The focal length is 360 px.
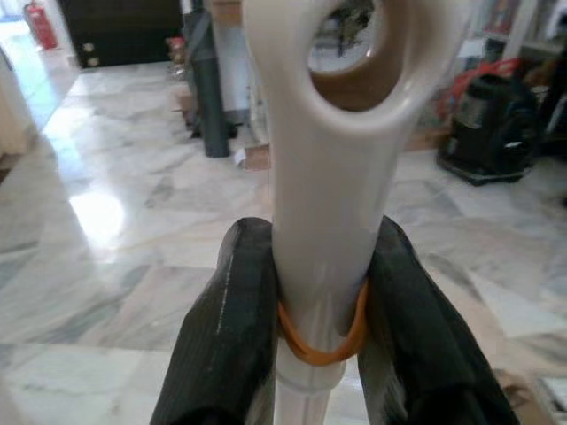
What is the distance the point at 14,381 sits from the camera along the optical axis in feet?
2.905

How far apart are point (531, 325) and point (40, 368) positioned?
4.266ft

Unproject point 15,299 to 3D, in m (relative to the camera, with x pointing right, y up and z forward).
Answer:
(-0.813, -0.269, 1.081)

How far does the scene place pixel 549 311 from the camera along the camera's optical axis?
3.408ft

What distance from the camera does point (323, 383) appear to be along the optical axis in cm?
10.4

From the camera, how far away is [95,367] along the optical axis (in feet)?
2.977

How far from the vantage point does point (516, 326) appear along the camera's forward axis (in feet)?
3.266

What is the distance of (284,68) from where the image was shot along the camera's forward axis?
72 mm

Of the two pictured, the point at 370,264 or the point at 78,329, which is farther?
the point at 78,329

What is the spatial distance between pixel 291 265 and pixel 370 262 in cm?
1.8

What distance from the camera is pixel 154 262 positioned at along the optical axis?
1.205m

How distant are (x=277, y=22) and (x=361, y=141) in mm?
28

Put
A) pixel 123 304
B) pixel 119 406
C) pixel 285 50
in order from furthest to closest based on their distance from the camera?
pixel 123 304, pixel 119 406, pixel 285 50

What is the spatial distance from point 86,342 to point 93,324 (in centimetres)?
5.7

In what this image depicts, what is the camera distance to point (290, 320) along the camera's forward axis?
3.02 inches

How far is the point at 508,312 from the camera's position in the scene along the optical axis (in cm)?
103.2

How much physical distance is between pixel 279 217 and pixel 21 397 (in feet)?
3.610

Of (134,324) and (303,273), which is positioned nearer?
(303,273)

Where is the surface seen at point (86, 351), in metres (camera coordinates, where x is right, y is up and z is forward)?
(-0.526, -0.370, 0.944)

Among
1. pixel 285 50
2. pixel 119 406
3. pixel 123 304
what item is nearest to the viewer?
pixel 285 50

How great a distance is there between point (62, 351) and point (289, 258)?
1.115 metres

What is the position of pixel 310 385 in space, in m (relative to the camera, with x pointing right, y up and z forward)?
(0.007, -0.050, 0.102)

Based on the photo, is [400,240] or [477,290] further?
[477,290]
